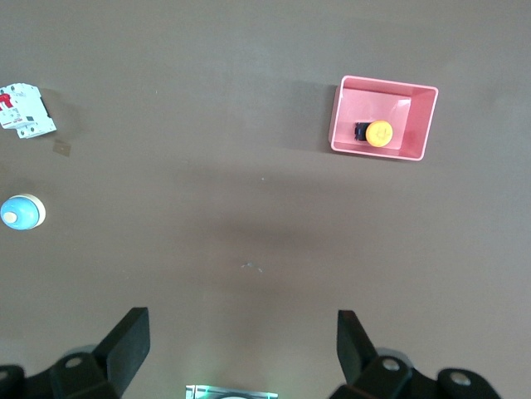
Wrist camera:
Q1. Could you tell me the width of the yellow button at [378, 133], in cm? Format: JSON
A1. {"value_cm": 3.8}

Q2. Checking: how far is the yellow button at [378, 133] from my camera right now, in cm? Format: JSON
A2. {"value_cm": 47.3}

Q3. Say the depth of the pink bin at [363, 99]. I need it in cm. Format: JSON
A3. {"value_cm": 53.8}

